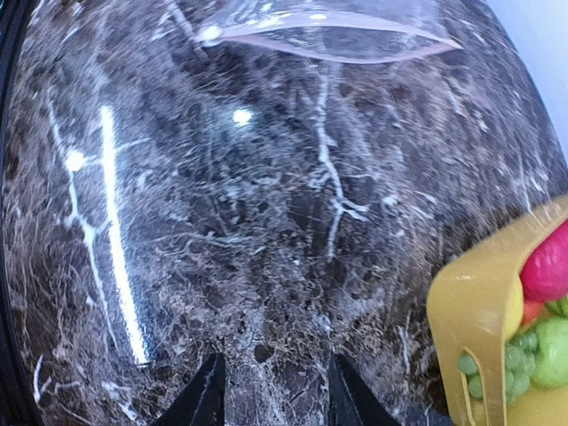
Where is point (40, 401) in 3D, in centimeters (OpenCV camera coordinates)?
(-23.1, 18.4, 19.5)

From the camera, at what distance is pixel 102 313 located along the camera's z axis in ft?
0.721

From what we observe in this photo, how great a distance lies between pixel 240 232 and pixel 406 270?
0.146 meters

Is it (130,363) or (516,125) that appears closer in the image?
(130,363)

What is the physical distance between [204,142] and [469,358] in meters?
0.278

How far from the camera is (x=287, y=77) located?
0.886 ft

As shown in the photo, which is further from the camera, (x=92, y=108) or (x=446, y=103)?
(x=446, y=103)

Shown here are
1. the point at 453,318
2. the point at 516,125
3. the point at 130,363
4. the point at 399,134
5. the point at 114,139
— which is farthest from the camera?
the point at 516,125

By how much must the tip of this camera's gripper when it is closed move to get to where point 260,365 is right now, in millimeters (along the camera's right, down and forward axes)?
(-13, 70, 131)

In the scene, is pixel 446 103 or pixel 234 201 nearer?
pixel 234 201

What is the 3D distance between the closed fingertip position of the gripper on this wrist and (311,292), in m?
0.148

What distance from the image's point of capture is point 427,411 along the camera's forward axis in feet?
0.741

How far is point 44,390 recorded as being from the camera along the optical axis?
19.8cm

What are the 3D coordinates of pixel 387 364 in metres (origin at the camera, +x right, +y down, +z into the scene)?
(0.098, 0.132, 0.232)

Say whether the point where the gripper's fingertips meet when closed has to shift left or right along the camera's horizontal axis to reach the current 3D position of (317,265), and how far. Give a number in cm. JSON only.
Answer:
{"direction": "right", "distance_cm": 3.3}

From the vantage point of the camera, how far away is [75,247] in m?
0.227

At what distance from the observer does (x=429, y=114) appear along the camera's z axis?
0.911 ft

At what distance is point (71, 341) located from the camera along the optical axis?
212mm

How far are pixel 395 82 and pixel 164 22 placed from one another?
25.7 centimetres

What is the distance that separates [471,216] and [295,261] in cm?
18.5

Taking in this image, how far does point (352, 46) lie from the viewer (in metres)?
0.284

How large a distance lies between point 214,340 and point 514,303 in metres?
0.238

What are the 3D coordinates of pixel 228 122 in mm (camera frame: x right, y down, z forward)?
(-42, -81, 257)

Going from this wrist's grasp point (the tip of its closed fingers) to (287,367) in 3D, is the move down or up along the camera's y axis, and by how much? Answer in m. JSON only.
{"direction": "down", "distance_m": 0.073}

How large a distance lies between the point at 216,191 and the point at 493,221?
28.0 centimetres

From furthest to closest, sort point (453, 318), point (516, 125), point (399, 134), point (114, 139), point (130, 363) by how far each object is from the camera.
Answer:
point (516, 125) → point (399, 134) → point (114, 139) → point (130, 363) → point (453, 318)

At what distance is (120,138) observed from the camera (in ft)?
0.809
